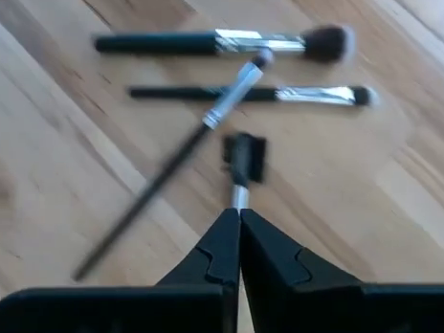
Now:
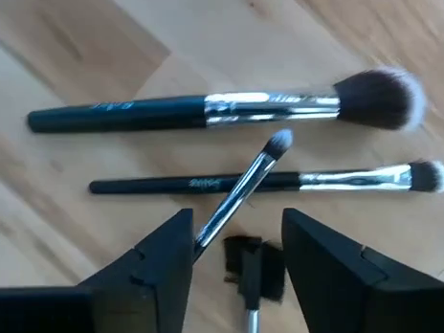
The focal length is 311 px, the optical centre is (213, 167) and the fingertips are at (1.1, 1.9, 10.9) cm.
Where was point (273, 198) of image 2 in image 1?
[258, 108]
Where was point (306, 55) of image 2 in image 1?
[284, 19]
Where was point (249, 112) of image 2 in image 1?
[245, 46]
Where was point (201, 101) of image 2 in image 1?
[214, 35]
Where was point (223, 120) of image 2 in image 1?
[227, 50]
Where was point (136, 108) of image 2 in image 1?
[170, 37]
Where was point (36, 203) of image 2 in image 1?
[86, 106]
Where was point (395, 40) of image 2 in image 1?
[340, 18]
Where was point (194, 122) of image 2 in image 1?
[207, 49]
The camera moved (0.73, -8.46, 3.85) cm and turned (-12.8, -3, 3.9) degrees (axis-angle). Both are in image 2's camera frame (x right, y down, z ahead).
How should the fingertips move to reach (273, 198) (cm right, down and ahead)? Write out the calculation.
Match in image 1: (258, 108)
Lens distortion: small
Corrected for the turn = (258, 108) rotated by (12.8, 3, -3.9) degrees = (272, 27)
Disparity in y = 27 - 198 = -171 px
Pixels from centre = 27 - 167 = -140 px
Depth = (focal length × move down - pixels from centre × move ahead) / disparity = (311 × (-8.46) - (-140) × 3.85) / (-171) = (-2631.06 - (-539)) / (-171) = -2092.06 / (-171) = 12.2 cm
Right of the camera = (x - centre x) × depth / focal length = (273 - 213) × 12.2 / 311 = 2.4 cm
Down from the camera = (y - centre y) × depth / focal length = (198 - 167) × 12.2 / 311 = 1.2 cm
From the fingertips = (right, down, depth) - fingertips = (2.4, 1.2, 12.2) - (1.1, 1.9, 10.9) = (1.3, -0.7, 1.3) cm
Would closing now pinch that exact spot? maybe
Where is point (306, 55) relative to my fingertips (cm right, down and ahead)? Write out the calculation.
Match in image 1: (284, 19)
Lens distortion: small
Corrected for the turn = (284, 19) rotated by (12.8, 3, -3.9) degrees = (299, -87)
Disparity in y = -87 - 55 = -142 px
Pixels from centre = -87 - 167 = -254 px
Depth = (focal length × move down - pixels from centre × move ahead) / disparity = (311 × (-8.46) - (-254) × 3.85) / (-142) = (-2631.06 - (-977.9)) / (-142) = -1653.16 / (-142) = 11.6 cm
Right of the camera = (x - centre x) × depth / focal length = (306 - 213) × 11.6 / 311 = 3.5 cm
Down from the camera = (y - centre y) × depth / focal length = (55 - 167) × 11.6 / 311 = -4.2 cm
From the fingertips = (right, down, depth) - fingertips = (3.5, -4.2, 11.6) - (1.1, 1.9, 10.9) = (2.4, -6.1, 0.7) cm
Would closing now pinch that exact spot? no
